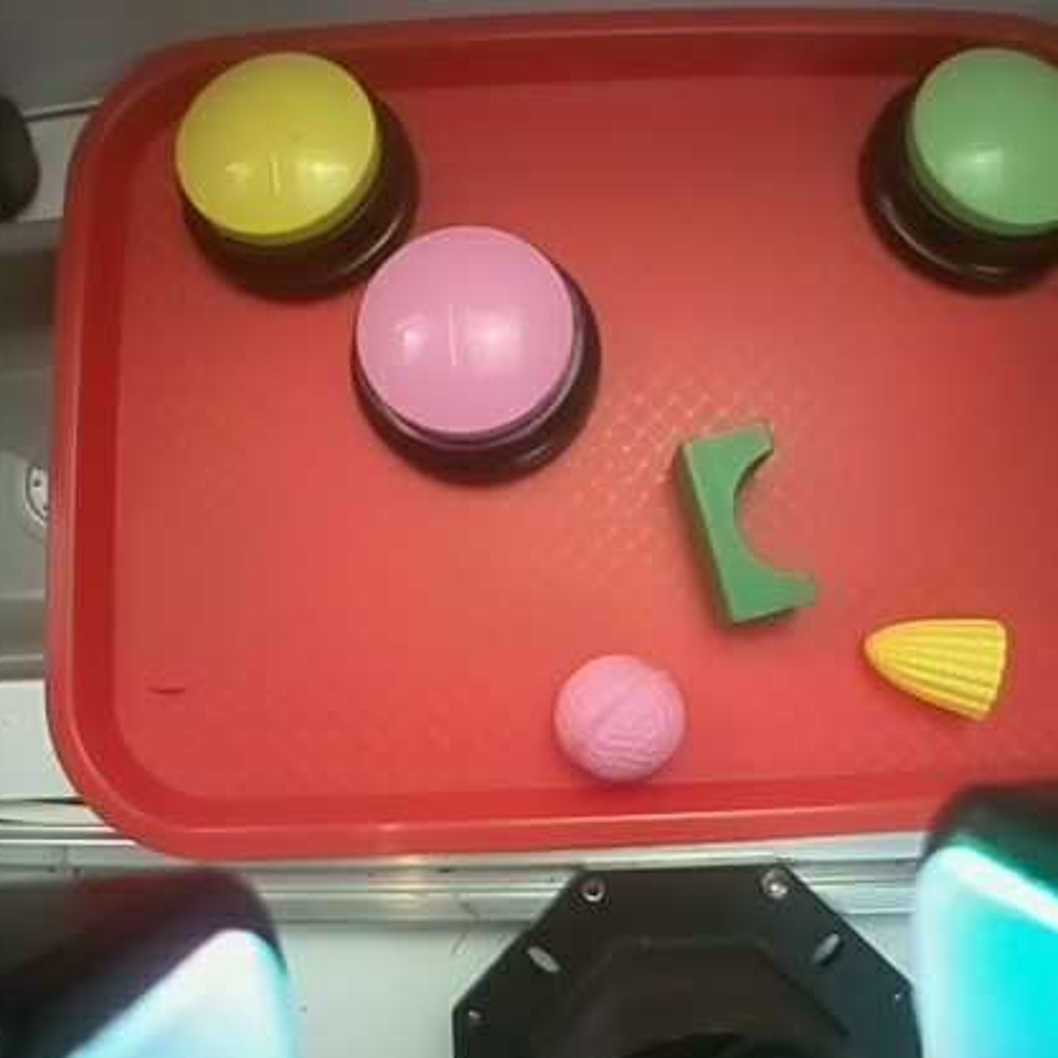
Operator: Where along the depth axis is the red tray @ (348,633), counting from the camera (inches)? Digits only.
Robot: 11.4
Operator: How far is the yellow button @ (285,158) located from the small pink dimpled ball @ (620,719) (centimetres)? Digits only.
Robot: 21.3
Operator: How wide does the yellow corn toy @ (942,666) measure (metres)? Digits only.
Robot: 0.029
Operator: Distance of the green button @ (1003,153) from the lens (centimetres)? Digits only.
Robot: 27.8
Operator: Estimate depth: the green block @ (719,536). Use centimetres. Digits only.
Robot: 26.9
